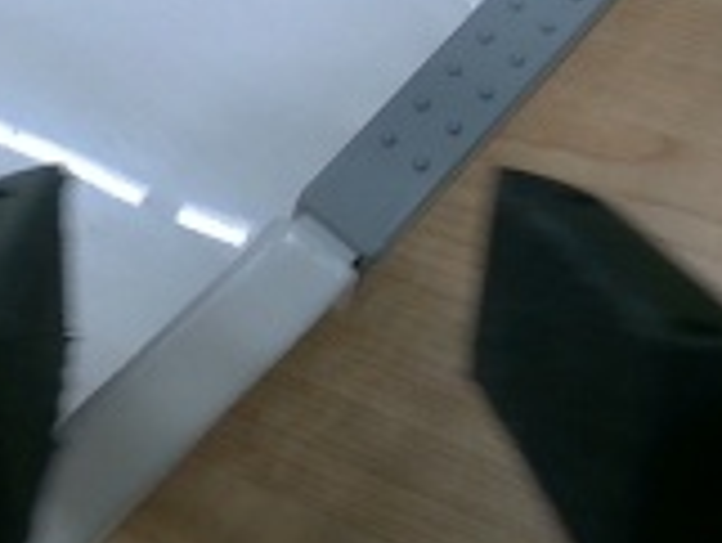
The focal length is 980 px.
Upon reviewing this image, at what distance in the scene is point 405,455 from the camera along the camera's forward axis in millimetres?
179

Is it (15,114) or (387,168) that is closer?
(387,168)

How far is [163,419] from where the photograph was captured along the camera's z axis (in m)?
0.09

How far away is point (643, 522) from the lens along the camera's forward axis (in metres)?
0.08

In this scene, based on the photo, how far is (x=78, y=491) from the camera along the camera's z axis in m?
0.09

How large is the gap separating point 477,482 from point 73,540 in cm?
10.0

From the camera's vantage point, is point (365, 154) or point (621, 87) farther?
point (621, 87)

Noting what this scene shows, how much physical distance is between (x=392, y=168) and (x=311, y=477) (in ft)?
0.28

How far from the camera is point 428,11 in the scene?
0.706 feet

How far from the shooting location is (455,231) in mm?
196

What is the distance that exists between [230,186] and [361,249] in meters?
0.10

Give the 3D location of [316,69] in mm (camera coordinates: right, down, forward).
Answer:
(-10, -43, 208)

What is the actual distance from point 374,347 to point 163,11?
89 mm

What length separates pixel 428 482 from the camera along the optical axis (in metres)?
0.18

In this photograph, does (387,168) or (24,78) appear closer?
(387,168)

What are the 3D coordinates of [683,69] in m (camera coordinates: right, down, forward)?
(0.065, -0.042, 0.214)

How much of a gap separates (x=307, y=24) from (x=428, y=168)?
0.386 feet

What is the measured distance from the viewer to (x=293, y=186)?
7.76 inches

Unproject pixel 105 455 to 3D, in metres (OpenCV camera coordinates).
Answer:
(-0.025, 0.018, 0.092)

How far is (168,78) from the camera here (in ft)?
0.67
